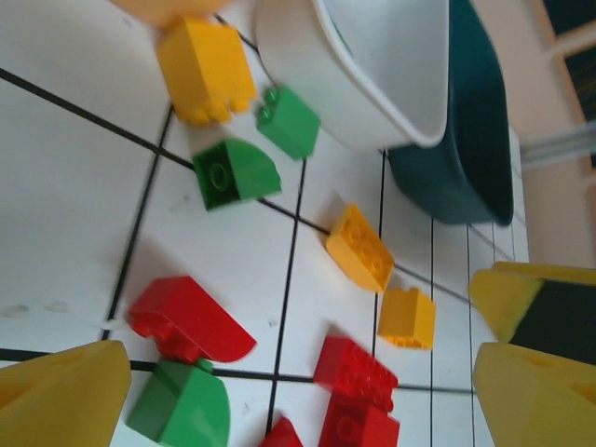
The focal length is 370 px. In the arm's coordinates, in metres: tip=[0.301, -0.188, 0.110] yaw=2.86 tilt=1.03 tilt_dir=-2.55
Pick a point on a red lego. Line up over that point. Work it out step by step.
Red lego: at (191, 328)
Spot straight below the gripper: (159, 346)
Gap right in the picture ≈ 0.009 m
Gap up in the picture ≈ 0.007 m
Picture right, in the arm's axes = (cos(yaw), sin(yaw)) = (cos(2.86), sin(2.86)) = (-0.961, 0.278)
Picture up, in the arm's axes = (-sin(yaw), cos(yaw)) = (-0.278, -0.961)
Move = gap right × picture right + gap up × picture up = 0.009 × (-0.961, 0.278) + 0.007 × (-0.278, -0.961) = (-0.011, -0.004) m
Goal = tip + move = (0.301, -0.188) + (-0.011, -0.004) = (0.290, -0.192) m
Distance to move = √((-0.011)² + (-0.004)²) = 0.012 m
Lined up already (within 0.02 m)? 0.012 < 0.02, so yes
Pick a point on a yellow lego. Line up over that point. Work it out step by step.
Yellow lego: at (355, 246)
Spot straight below the gripper: (159, 346)
Gap right in the picture ≈ 0.136 m
Gap up in the picture ≈ 0.060 m
Picture right, in the arm's axes = (cos(yaw), sin(yaw)) = (cos(2.86), sin(2.86)) = (-0.961, 0.278)
Picture up, in the arm's axes = (-sin(yaw), cos(yaw)) = (-0.278, -0.961)
Move = gap right × picture right + gap up × picture up = 0.136 × (-0.961, 0.278) + 0.060 × (-0.278, -0.961) = (-0.147, -0.020) m
Goal = tip + move = (0.301, -0.188) + (-0.147, -0.020) = (0.154, -0.208) m
Distance to move = √((-0.147)² + (-0.020)²) = 0.148 m
Lined up already (within 0.02 m)? 0.148 ≥ 0.02, so no
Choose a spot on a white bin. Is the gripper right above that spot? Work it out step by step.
White bin: at (377, 92)
Spot straight below the gripper: (159, 346)
Gap right in the picture ≈ 0.099 m
Gap up in the picture ≈ 0.142 m
Picture right, in the arm's axes = (cos(yaw), sin(yaw)) = (cos(2.86), sin(2.86)) = (-0.961, 0.278)
Picture up, in the arm's axes = (-sin(yaw), cos(yaw)) = (-0.278, -0.961)
Move = gap right × picture right + gap up × picture up = 0.099 × (-0.961, 0.278) + 0.142 × (-0.278, -0.961) = (-0.135, -0.109) m
Goal = tip + move = (0.301, -0.188) + (-0.135, -0.109) = (0.166, -0.297) m
Distance to move = √((-0.135)² + (-0.109)²) = 0.174 m
Lined up (within 0.02 m)? 0.174 ≥ 0.02, so no
